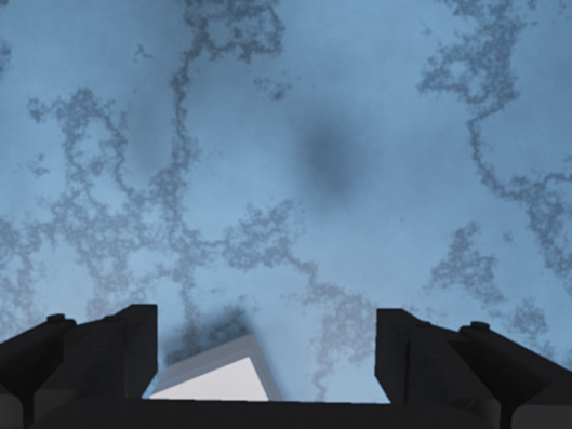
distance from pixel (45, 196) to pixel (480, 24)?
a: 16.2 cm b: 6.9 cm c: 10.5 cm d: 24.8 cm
d
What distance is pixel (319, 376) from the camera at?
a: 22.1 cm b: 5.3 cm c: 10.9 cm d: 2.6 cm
a
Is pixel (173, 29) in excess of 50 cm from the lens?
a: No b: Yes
a
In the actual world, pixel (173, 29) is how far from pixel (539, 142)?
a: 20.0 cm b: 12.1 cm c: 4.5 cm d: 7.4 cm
a
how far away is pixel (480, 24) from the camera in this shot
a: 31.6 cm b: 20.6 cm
b
